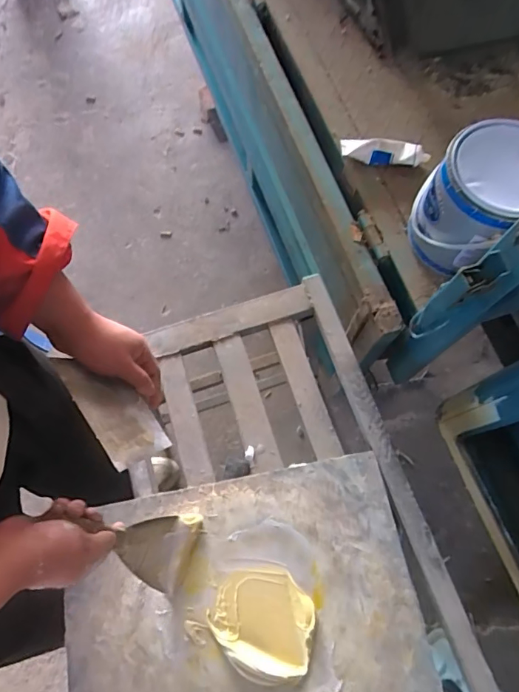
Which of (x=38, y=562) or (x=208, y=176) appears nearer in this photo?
(x=38, y=562)

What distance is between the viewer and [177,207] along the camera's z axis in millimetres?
1681

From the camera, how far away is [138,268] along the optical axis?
1.64 metres

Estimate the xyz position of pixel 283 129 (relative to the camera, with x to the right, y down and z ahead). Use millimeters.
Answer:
(47, -423, 896)

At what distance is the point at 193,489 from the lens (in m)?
0.64

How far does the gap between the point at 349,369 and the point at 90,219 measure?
1.35 m

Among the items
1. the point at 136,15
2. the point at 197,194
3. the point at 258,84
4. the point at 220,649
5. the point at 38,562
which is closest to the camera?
the point at 38,562

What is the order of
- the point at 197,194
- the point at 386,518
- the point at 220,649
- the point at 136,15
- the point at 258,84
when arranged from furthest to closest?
the point at 136,15, the point at 197,194, the point at 258,84, the point at 386,518, the point at 220,649

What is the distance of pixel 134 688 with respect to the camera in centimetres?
55.5

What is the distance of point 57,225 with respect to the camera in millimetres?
458

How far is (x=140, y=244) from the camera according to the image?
164.8 cm

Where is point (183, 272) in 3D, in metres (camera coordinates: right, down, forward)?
(-0.262, -0.254, 1.586)

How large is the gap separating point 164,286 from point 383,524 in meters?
1.18

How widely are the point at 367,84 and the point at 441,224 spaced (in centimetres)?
41.2

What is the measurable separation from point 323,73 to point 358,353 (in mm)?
535

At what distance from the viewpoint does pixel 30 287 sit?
44.4 centimetres

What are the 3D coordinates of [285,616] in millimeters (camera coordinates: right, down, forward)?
(32, 342, 580)

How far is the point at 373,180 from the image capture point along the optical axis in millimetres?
813

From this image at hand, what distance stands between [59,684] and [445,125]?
1.55m

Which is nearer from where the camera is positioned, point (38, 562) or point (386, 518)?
point (38, 562)

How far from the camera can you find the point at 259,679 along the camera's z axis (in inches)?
21.72

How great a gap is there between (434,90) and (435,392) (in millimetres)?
887

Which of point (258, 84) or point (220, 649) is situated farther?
point (258, 84)
